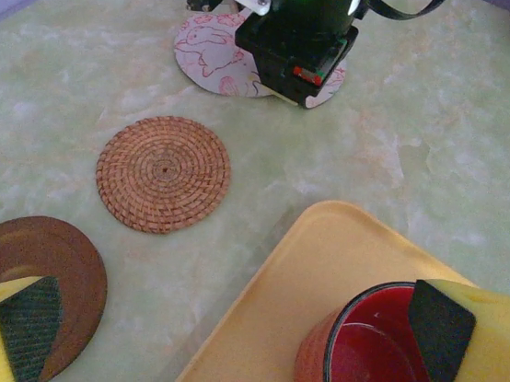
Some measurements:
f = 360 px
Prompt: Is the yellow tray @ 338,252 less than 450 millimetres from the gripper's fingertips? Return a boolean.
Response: True

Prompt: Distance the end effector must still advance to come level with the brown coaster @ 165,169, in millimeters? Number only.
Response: 184

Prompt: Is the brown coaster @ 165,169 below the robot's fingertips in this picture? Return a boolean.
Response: False

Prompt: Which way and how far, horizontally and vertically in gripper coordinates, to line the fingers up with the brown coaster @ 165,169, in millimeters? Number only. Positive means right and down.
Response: -57, +77

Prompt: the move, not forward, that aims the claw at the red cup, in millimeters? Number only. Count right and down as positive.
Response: +84, +141

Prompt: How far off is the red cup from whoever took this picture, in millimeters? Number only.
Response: 229

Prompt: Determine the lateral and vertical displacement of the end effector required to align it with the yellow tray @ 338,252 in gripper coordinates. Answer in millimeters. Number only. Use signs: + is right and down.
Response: +77, +116

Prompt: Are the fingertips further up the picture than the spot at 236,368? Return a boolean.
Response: True

